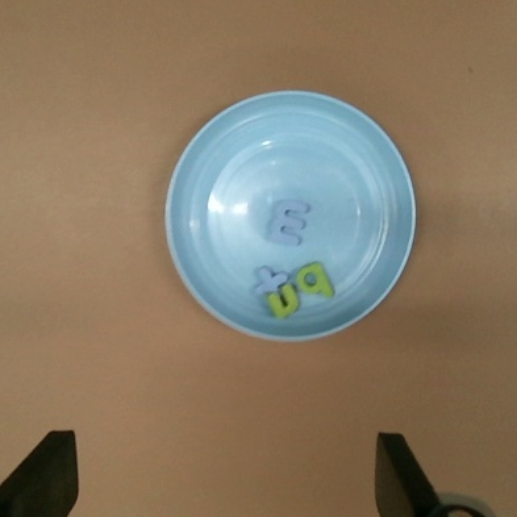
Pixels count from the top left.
The width across the blue plate located at (290, 203) works out to 199 mm.
The blue plate located at (290, 203) has a depth from the camera of 423 mm.
